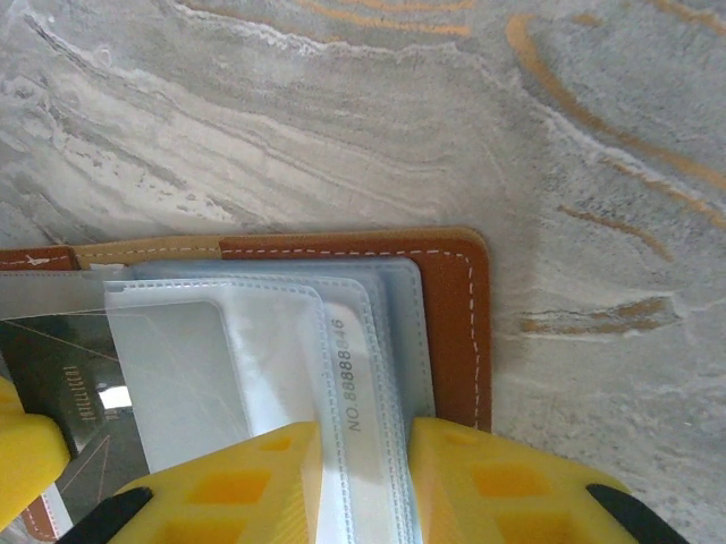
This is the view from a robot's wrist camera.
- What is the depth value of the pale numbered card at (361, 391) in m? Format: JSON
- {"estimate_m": 0.084}
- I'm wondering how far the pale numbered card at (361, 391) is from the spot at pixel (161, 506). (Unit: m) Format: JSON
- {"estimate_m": 0.037}
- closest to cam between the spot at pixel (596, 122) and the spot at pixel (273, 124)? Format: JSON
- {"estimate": "spot at pixel (596, 122)"}
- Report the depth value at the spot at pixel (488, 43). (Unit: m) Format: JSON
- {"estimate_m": 0.068}
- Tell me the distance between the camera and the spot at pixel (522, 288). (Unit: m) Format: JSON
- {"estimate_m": 0.079}
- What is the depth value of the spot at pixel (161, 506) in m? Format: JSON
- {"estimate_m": 0.060}
